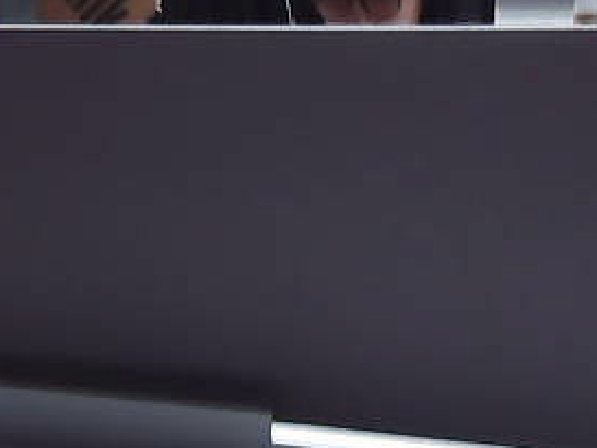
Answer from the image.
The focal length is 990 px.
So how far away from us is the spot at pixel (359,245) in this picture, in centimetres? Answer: 74.4 centimetres
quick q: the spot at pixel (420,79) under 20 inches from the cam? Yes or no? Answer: no
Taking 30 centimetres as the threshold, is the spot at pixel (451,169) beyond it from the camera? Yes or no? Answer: yes
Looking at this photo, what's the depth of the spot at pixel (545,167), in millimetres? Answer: 680 millimetres
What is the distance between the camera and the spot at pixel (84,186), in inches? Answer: 31.9 inches
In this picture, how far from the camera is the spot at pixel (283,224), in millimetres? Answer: 761 millimetres
